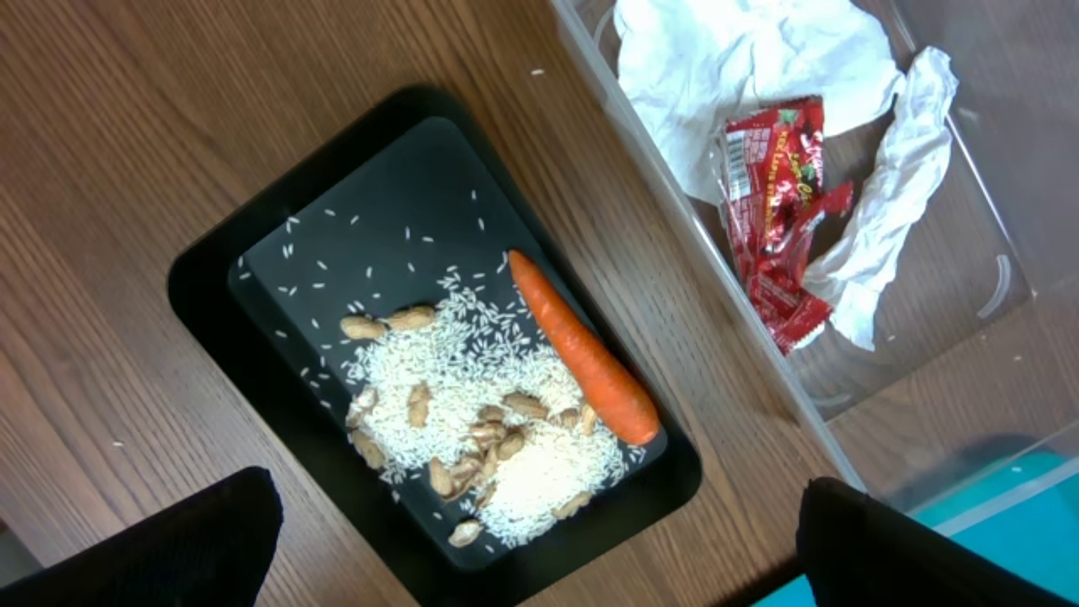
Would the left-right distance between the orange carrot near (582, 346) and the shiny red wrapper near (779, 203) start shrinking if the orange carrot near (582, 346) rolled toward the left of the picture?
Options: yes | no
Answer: no
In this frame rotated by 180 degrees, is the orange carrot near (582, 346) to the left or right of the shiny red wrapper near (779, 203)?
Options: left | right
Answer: right
